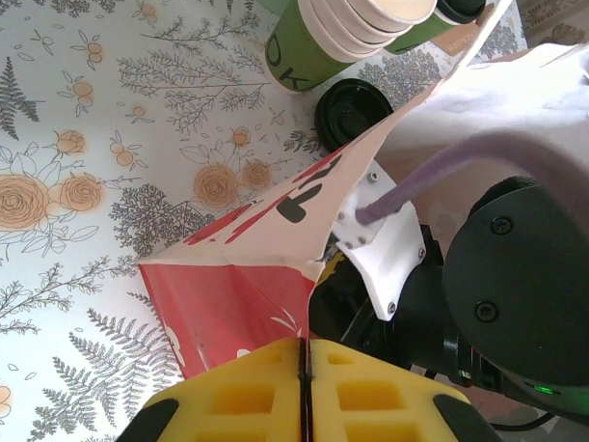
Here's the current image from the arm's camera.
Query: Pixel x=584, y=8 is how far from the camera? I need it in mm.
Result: 619 mm
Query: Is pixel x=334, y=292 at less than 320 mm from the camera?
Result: Yep
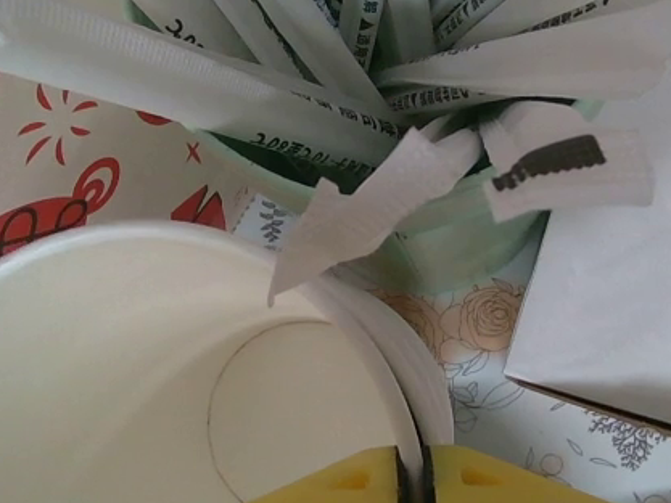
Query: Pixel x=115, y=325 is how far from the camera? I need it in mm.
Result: 124 mm
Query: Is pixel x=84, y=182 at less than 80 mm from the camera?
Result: Nope
